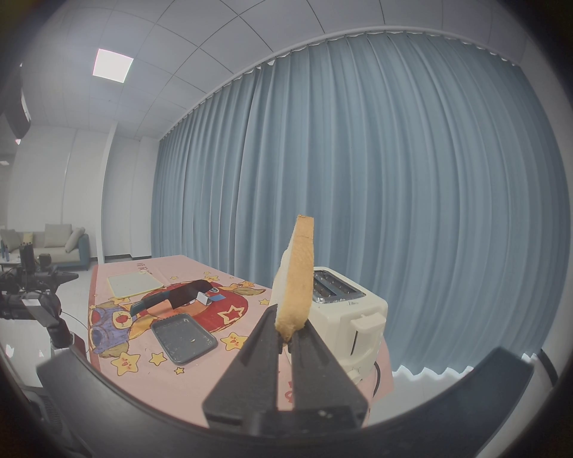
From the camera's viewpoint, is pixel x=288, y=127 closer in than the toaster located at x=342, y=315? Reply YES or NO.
NO
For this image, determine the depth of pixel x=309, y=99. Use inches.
39.0
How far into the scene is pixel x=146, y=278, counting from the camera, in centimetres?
50.2
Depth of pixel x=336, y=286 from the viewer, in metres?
0.269
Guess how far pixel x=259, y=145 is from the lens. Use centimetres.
127.6
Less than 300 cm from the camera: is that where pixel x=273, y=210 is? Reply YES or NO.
YES
